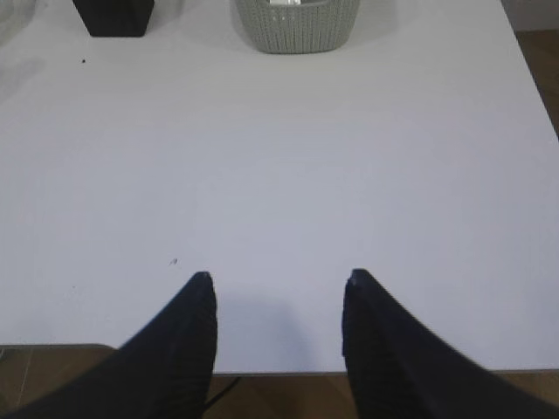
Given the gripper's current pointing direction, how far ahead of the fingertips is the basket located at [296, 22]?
about 41.5 cm
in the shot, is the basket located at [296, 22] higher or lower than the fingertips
higher
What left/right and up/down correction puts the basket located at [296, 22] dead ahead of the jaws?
right 3.0 cm / up 4.8 cm
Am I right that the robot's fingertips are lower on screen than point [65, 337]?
no
